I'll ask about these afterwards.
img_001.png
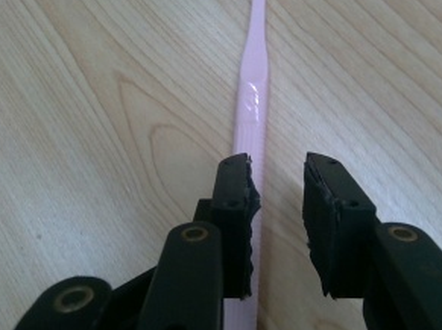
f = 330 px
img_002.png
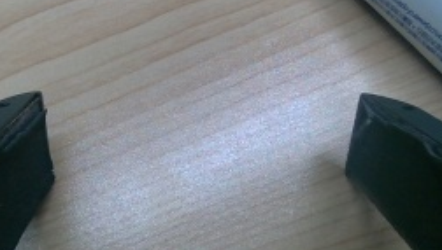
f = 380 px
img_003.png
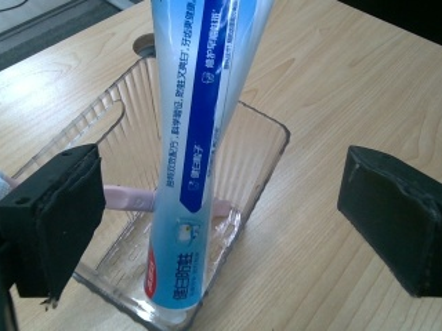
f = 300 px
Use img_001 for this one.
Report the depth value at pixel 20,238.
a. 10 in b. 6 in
b
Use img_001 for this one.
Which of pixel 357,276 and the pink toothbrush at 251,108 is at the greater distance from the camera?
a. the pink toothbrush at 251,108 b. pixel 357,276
a
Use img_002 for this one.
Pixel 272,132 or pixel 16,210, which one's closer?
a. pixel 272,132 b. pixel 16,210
b
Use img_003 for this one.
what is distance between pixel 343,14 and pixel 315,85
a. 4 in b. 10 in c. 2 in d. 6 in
d
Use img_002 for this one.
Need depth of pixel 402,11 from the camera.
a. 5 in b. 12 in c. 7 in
a
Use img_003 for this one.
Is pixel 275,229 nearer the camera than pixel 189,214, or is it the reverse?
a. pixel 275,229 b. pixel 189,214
b
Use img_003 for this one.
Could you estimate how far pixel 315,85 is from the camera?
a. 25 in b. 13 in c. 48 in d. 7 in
b
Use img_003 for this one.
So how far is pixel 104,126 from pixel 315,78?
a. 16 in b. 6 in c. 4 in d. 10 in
d
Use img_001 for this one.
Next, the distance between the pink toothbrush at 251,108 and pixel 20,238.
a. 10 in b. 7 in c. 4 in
c
